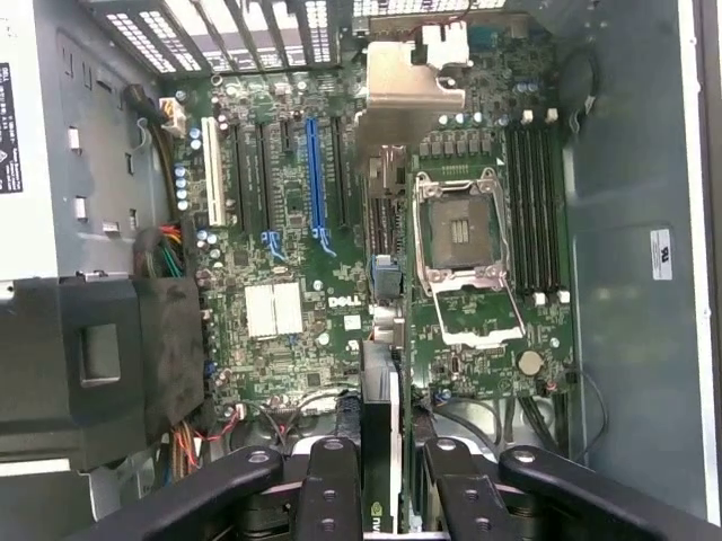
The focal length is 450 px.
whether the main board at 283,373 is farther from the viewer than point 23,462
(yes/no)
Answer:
yes
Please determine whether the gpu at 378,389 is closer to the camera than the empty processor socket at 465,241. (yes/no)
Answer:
yes
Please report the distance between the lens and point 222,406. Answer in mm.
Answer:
I'd estimate 369 mm.
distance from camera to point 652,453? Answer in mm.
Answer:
I'd say 277 mm.
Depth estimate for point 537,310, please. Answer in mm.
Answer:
The camera is 373 mm from point 537,310.
